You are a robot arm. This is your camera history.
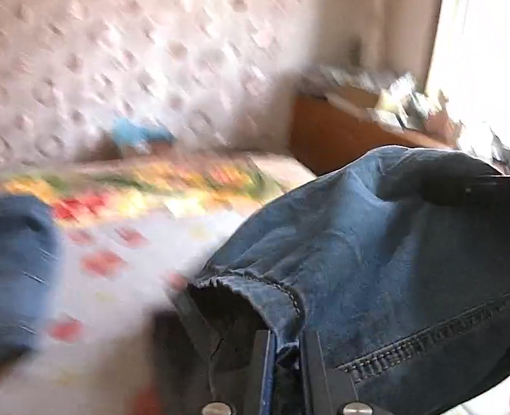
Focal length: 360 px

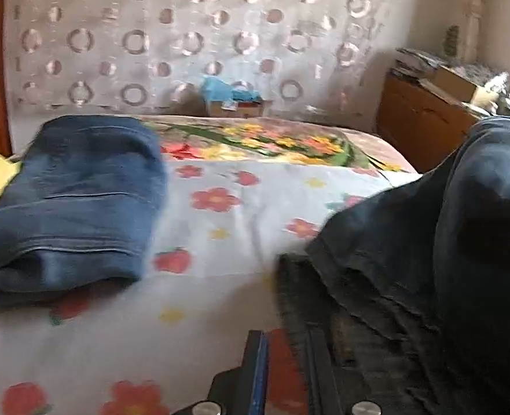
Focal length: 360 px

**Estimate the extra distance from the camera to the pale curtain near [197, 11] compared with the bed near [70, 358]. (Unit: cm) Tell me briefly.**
By about 155.9 centimeters.

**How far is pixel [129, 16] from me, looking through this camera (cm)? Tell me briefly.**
It's 168.3 centimeters away.

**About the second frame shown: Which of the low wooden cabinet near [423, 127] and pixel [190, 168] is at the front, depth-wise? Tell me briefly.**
Closer: pixel [190, 168]

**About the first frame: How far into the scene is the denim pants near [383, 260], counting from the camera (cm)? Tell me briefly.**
16.4 centimeters from the camera.

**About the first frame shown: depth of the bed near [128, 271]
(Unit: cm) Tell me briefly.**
39.7 centimeters.

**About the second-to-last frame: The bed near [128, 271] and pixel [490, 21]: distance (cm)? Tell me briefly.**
About 214.3 centimeters.

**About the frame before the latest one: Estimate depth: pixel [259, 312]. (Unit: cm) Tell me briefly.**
Depth: 12.2 centimeters.

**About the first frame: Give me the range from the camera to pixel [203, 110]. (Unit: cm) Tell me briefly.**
Depth: 214.4 centimeters.

